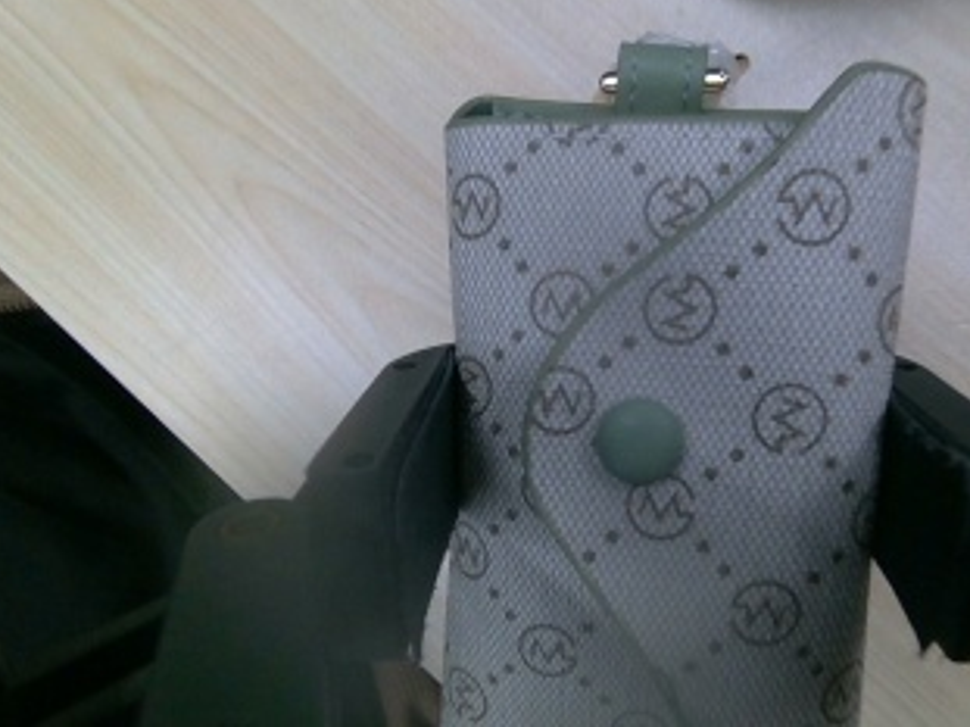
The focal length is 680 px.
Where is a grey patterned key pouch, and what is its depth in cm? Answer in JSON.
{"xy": [681, 235], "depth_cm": 7.3}
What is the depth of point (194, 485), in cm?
24.1
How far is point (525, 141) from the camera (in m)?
0.075
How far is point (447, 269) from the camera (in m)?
0.165
